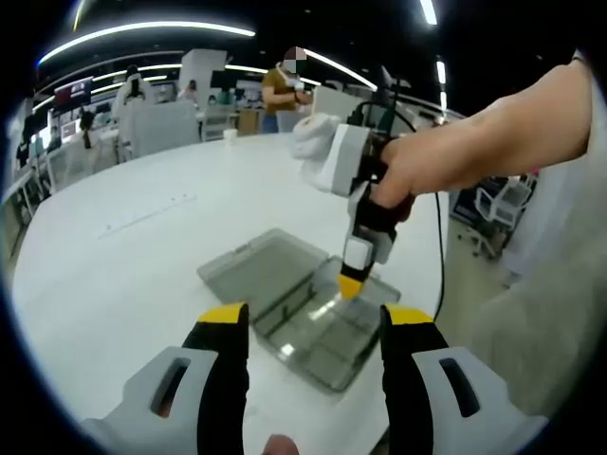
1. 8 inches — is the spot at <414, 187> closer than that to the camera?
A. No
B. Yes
B
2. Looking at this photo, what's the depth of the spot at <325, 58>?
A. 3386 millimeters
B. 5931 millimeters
A
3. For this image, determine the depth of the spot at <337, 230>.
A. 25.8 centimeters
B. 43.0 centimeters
B
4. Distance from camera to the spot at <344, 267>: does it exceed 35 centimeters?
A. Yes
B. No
B
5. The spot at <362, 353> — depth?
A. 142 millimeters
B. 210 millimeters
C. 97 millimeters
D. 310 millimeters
B
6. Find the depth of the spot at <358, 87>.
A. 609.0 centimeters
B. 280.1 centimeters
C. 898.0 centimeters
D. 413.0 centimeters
D
